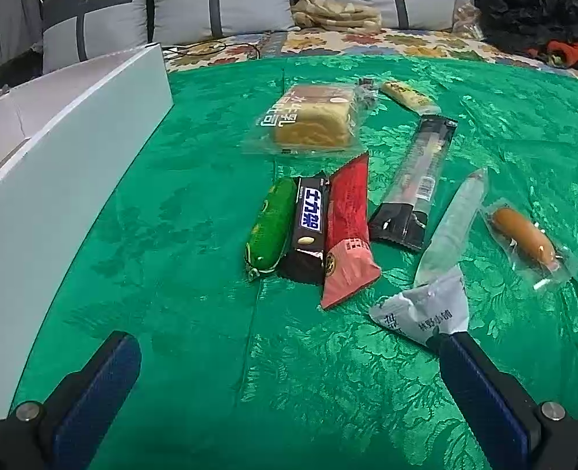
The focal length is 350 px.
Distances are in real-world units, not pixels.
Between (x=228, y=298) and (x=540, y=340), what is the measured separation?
20.0 centimetres

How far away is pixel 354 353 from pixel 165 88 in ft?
1.438

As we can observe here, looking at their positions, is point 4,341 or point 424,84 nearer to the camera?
point 4,341

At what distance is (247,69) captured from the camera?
581mm

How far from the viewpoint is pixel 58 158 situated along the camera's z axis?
0.773ft

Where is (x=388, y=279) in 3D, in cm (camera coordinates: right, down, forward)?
(6.4, 2.9, 22.1)

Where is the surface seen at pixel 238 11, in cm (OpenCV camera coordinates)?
(-18.9, -83.2, 112.7)

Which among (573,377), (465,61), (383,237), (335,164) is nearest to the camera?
(573,377)

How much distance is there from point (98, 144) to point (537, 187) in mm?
422

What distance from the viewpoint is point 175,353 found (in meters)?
0.193

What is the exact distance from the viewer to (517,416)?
0.202ft

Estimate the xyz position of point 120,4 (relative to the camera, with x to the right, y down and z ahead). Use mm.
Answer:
(-709, -969, 1137)

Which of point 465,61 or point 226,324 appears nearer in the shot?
point 226,324

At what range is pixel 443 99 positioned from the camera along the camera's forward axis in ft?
1.418

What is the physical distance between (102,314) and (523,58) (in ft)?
4.384

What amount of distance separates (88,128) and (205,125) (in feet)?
0.551

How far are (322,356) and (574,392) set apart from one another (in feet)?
0.515

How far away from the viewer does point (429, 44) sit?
0.981 m

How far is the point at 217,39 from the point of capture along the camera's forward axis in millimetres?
1163

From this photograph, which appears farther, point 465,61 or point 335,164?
point 465,61

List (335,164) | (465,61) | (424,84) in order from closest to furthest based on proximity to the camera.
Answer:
1. (335,164)
2. (424,84)
3. (465,61)

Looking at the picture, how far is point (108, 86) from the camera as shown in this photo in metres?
0.304

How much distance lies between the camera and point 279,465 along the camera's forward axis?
14.3cm
